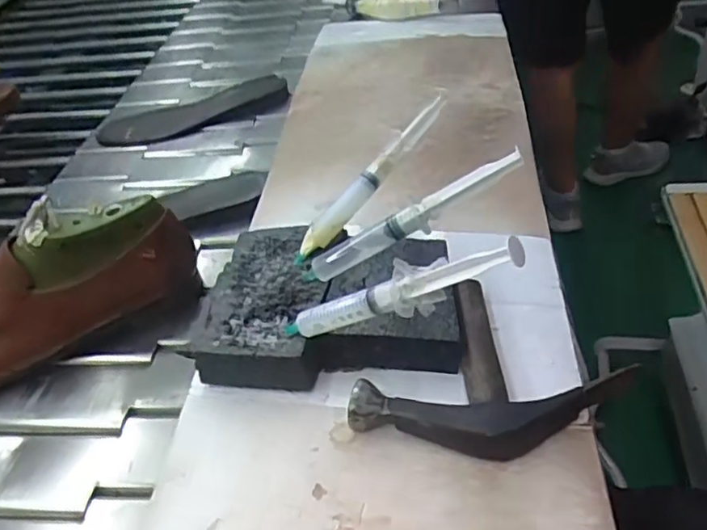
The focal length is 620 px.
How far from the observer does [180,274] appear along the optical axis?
54.0 centimetres

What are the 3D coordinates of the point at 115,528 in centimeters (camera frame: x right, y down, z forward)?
(-15.2, 16.9, 40.3)

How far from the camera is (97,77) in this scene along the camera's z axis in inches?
40.40

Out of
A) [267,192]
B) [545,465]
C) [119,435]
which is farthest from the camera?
[267,192]

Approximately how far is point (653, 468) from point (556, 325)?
77.9 centimetres

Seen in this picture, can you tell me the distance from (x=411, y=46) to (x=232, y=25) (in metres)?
0.49

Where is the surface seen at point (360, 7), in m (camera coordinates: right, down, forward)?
(0.011, -0.371, 0.893)

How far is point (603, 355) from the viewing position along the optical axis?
115.8 centimetres

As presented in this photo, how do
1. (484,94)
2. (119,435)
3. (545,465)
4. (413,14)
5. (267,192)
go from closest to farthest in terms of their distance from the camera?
(545,465) < (119,435) < (267,192) < (484,94) < (413,14)

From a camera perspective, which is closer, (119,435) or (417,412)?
(417,412)

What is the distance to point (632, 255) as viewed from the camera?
156.1cm

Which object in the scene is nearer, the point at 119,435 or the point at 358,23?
the point at 119,435

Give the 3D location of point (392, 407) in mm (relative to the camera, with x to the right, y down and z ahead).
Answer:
(23, 83, 359)

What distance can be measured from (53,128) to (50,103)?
0.313 feet

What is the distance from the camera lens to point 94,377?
53.0cm

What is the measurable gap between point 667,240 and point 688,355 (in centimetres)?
64.4

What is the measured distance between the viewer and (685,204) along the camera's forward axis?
0.91 metres

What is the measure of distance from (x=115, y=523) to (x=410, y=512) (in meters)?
0.20

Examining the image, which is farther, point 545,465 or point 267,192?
point 267,192

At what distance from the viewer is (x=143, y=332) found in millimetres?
532

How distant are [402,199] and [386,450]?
0.24 meters

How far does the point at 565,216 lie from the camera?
1.57 metres

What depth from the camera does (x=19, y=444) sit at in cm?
46.6
